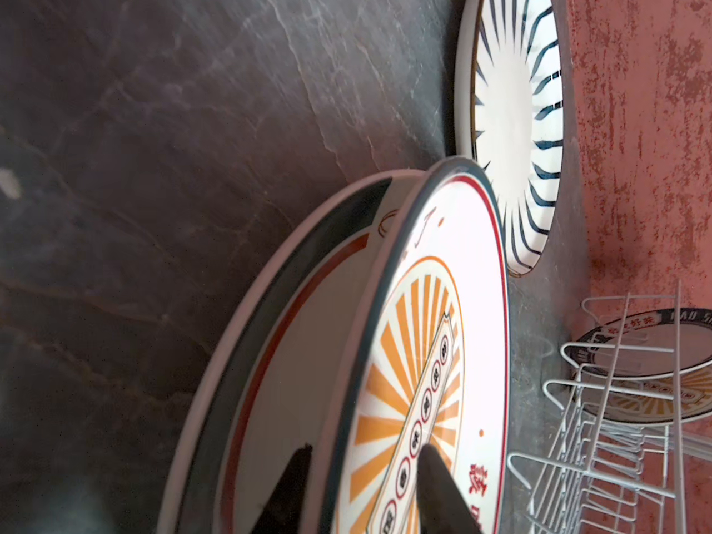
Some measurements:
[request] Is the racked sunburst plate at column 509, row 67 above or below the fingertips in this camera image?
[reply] above
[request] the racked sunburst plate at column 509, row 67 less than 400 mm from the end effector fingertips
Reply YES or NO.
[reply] YES
